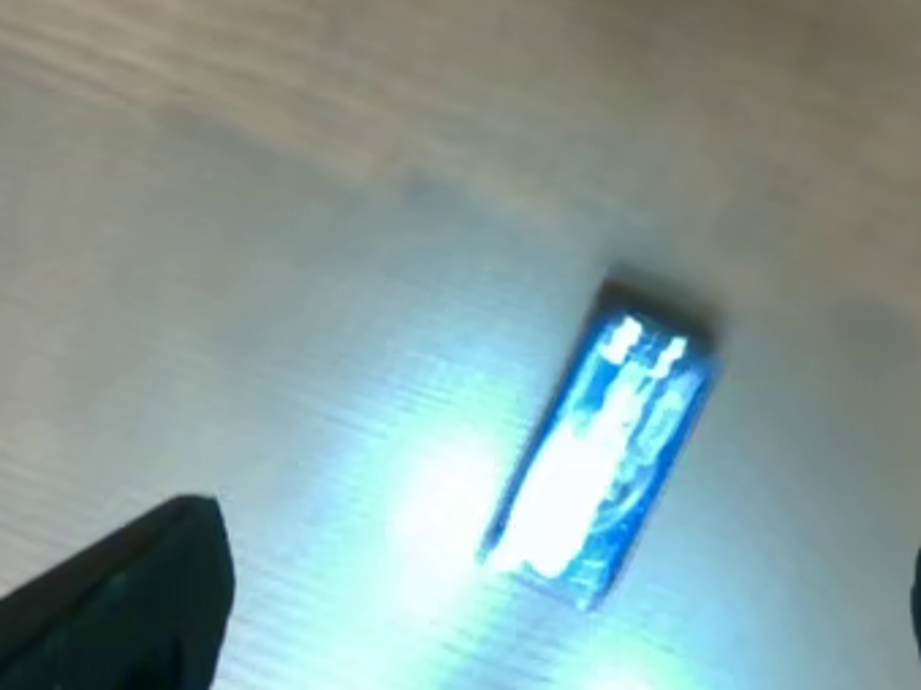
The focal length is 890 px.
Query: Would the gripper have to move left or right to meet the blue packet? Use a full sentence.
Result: The side of the gripper that the blue packet is on is the right.
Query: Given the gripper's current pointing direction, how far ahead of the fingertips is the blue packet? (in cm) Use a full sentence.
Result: Looking down the gripper's axis, the fingertips are behind the blue packet by 12.3 cm.
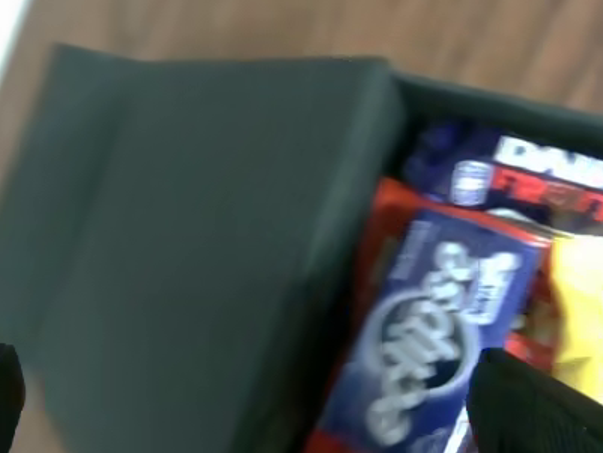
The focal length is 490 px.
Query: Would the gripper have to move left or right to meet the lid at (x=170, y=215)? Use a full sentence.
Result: The side of the gripper that the lid at (x=170, y=215) is on is the left.
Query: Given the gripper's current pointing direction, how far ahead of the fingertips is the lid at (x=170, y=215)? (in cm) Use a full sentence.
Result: Looking down the gripper's axis, the fingertips are behind the lid at (x=170, y=215) by 12.8 cm.
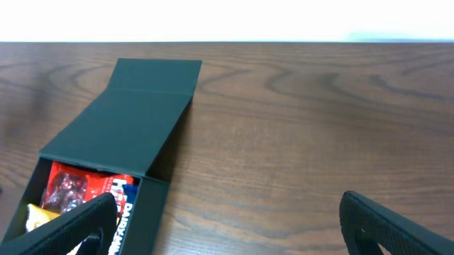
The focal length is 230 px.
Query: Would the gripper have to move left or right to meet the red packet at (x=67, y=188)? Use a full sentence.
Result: The side of the gripper that the red packet at (x=67, y=188) is on is the left.
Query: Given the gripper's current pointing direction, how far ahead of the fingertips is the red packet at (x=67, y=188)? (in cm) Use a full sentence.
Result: Looking down the gripper's axis, the fingertips are behind the red packet at (x=67, y=188) by 21.2 cm.
